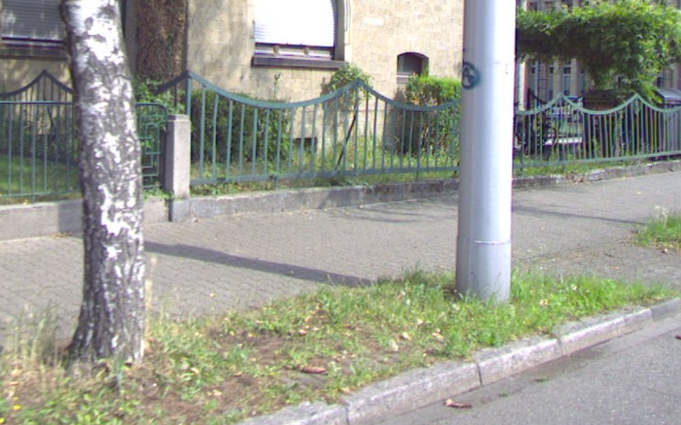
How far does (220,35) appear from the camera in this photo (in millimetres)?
13369

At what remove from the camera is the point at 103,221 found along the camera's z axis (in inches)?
299

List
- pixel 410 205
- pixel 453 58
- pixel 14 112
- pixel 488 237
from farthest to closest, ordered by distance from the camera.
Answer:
1. pixel 453 58
2. pixel 14 112
3. pixel 410 205
4. pixel 488 237

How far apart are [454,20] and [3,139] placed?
31.4ft

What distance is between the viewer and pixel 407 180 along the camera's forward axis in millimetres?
12078

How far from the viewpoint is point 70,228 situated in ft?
24.0

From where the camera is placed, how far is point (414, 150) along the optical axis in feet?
35.9

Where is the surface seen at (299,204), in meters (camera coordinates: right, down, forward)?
(-0.47, -0.08, 9.37)

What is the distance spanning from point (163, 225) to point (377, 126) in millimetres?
8820

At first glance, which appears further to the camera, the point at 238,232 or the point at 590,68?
the point at 590,68

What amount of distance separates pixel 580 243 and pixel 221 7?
692 centimetres

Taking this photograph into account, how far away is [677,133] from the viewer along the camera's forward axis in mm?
16990

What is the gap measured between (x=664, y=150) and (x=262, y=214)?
10.7 metres

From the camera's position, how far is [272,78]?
14.3 meters

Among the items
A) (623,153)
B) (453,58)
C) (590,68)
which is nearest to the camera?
(623,153)

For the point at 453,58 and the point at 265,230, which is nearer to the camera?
the point at 265,230

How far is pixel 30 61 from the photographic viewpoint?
13.0m

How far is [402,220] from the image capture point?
9.48m

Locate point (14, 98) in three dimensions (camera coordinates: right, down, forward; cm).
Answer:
(-517, -170, 1286)

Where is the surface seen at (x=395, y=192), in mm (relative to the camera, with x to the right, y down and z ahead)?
(638, -243, 10585)

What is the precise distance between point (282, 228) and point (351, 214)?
4.37ft

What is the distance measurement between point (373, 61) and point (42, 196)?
30.8 feet

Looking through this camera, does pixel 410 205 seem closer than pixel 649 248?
No
